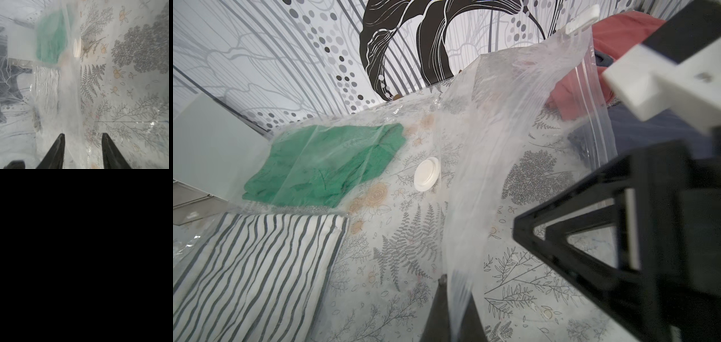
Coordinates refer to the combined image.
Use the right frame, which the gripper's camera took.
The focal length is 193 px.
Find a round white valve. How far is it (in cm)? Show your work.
Position in the image: (427, 175)
Endpoints: (416, 190), (437, 158)
Span in pixels = sqrt((437 - 416)^2 + (190 - 158)^2) = 38 px
Real span: about 6.3 cm
Depth = focal length * real span / span in pixels = 193 * 6.3 / 38 = 32.0 cm
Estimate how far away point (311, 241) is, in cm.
31.1
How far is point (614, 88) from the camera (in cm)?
11.7
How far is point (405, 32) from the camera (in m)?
0.410
